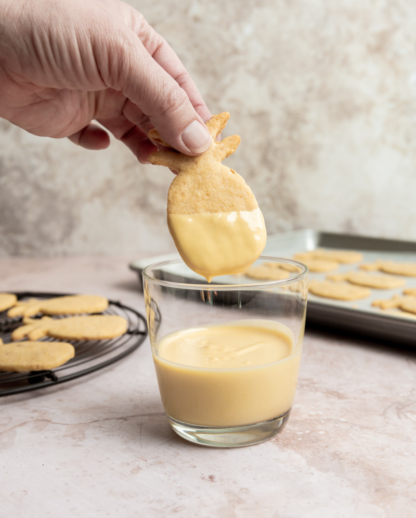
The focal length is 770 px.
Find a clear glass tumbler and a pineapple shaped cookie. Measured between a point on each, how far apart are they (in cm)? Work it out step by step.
Clear glass tumbler: at (227, 348), depth ~ 38.7 cm
Pineapple shaped cookie: at (211, 207), depth ~ 38.3 cm
Offset across the image ~ 7.1 cm
Depth offset = 38.7 - 38.3 = 0.4 cm
Total distance = sqrt(offset across the image**2 + depth offset**2) = sqrt(7.1**2 + 0.4**2) = 7.1 cm
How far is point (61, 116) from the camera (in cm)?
48.6
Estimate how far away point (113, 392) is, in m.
0.447
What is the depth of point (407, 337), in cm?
49.1
